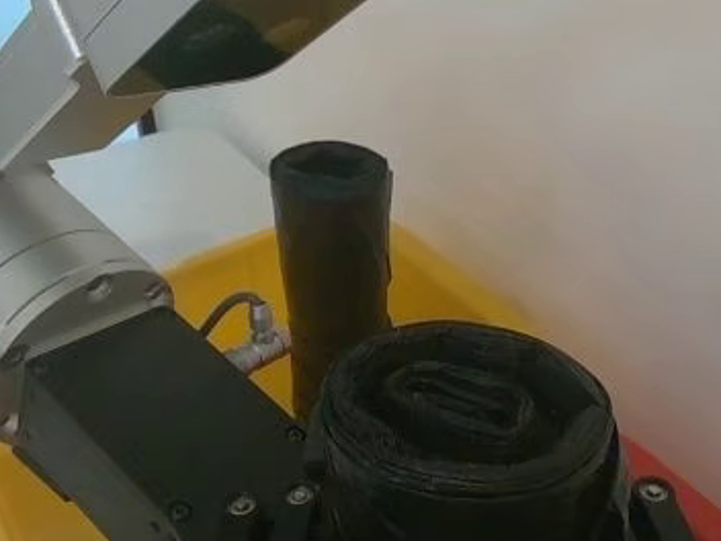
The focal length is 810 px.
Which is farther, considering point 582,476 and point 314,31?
point 314,31

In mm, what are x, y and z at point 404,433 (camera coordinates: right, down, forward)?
(7, 26, 130)

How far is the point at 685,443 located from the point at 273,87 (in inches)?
15.76

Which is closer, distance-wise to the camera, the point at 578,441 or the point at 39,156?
the point at 578,441

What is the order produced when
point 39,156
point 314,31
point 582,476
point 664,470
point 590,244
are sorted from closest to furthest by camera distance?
point 582,476 → point 314,31 → point 39,156 → point 664,470 → point 590,244

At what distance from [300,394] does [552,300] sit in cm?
13.4

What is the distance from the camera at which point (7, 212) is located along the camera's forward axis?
202mm

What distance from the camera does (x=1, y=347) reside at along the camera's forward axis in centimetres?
18.7

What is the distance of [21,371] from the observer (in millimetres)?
194

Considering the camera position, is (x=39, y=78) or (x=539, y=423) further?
(x=39, y=78)

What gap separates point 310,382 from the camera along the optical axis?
0.367 meters

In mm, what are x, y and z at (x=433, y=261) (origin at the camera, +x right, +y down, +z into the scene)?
(39, -5, 431)

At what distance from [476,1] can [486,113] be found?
55mm

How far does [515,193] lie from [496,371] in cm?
27.5

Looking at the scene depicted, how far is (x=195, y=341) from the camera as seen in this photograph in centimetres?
20.9

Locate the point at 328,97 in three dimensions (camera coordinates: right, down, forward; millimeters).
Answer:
(-21, -116, 544)

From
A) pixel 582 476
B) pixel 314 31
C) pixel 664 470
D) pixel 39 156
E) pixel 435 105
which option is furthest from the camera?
pixel 435 105

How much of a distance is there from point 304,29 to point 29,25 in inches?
1.96

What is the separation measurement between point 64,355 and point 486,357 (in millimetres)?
107

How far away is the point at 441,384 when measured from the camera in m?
0.139

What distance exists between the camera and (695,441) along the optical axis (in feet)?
1.138

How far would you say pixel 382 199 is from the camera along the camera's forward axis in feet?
1.038

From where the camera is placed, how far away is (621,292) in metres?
0.358
